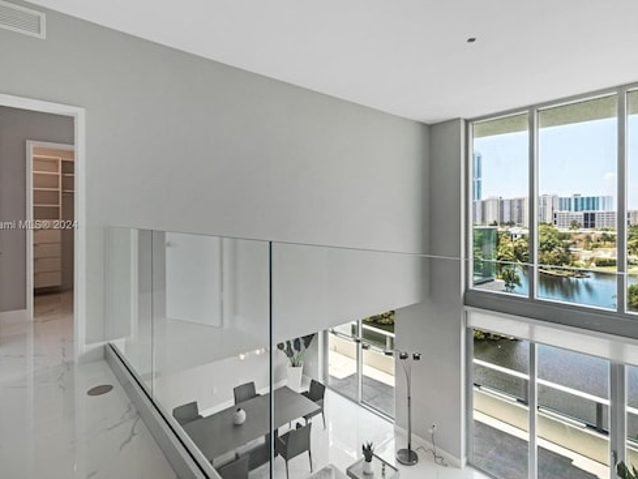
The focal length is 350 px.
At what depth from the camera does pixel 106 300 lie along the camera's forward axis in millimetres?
2613

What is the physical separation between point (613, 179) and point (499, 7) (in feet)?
8.79

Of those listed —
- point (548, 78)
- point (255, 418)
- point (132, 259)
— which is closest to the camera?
point (255, 418)

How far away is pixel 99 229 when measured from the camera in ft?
8.36

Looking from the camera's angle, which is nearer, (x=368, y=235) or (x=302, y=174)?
(x=302, y=174)

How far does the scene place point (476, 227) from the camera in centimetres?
500

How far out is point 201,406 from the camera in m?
1.72

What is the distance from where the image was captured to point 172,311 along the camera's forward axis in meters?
2.12

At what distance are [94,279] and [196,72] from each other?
6.10ft

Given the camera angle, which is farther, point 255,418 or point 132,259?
point 132,259

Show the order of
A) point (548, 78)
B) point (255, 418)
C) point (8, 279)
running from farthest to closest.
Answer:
point (8, 279)
point (548, 78)
point (255, 418)

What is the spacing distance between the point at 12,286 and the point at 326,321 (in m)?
3.57

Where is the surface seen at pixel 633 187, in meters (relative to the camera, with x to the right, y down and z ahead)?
(3.34, -0.56, 3.59)

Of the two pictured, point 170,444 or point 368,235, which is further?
point 368,235

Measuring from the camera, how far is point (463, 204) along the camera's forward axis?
4.96 metres

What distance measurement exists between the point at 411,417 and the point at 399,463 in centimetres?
65

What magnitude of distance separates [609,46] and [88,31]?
4030 millimetres

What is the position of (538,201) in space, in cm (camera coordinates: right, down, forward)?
(278, -49, 434)

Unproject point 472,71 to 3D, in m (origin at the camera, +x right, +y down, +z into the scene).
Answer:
(1.49, -1.63, 3.27)

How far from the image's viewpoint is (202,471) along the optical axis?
146cm

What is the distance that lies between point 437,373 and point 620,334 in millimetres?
2457

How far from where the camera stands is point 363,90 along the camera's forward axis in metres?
3.79

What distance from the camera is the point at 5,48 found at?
2212 mm
